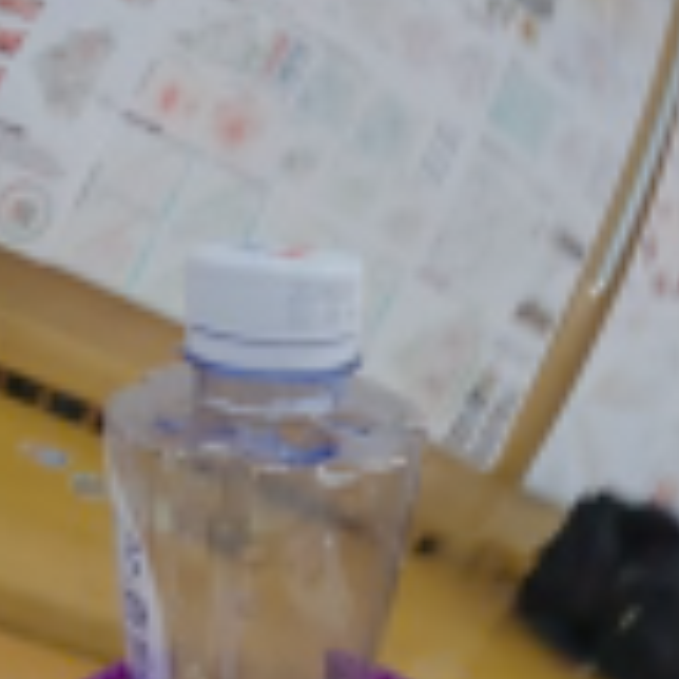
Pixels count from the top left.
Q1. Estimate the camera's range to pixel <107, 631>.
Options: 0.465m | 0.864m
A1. 0.465m

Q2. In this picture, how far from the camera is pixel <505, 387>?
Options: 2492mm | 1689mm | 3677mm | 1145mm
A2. 1145mm

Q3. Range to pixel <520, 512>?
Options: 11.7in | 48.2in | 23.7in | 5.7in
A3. 48.2in

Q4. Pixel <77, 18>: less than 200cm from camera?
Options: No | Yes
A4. Yes

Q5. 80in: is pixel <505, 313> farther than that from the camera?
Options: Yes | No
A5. No

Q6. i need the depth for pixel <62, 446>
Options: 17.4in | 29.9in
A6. 29.9in

